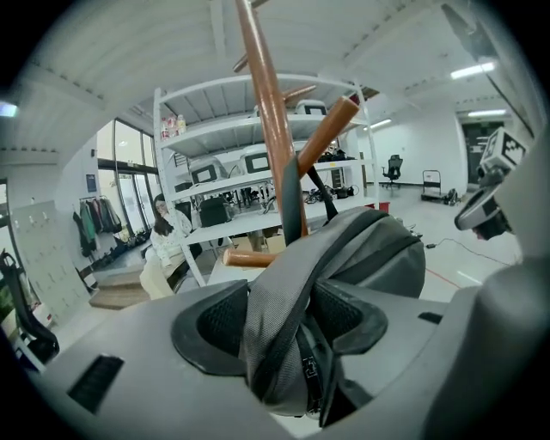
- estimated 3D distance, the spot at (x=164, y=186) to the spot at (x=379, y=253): 116 cm.
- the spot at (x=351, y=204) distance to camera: 117 cm.
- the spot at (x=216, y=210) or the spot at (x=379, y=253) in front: The spot at (x=379, y=253).
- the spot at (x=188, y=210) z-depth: 124 cm.
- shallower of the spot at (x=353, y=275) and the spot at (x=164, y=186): The spot at (x=353, y=275).
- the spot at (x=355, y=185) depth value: 149 cm.
